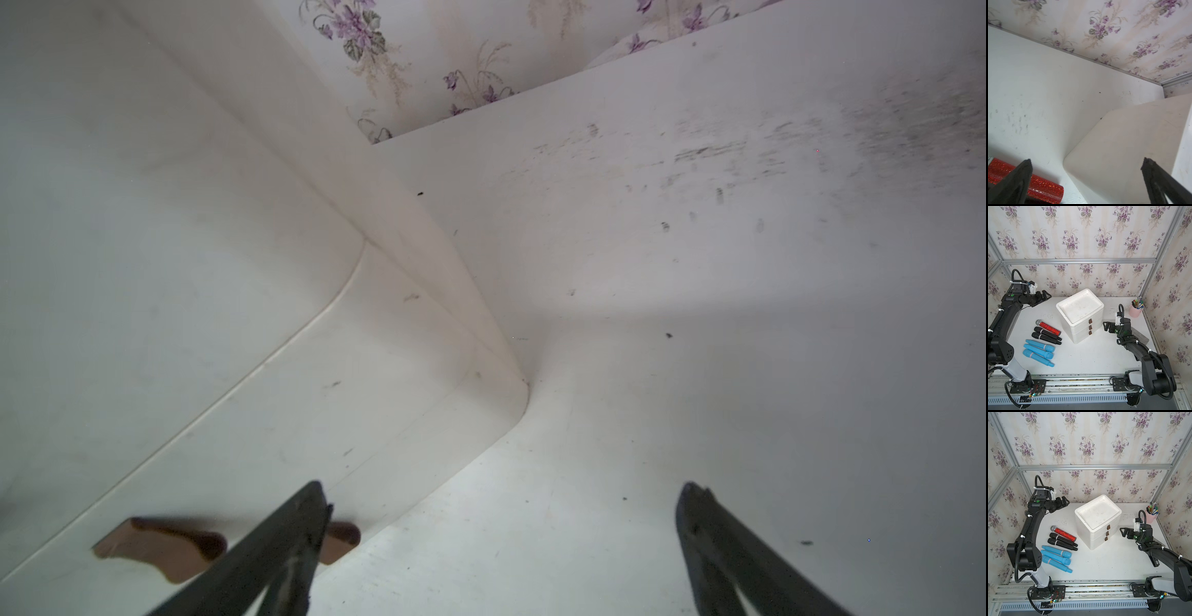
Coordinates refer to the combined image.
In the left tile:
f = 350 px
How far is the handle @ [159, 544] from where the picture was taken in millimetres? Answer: 132 millimetres
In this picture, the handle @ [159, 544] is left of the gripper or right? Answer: left
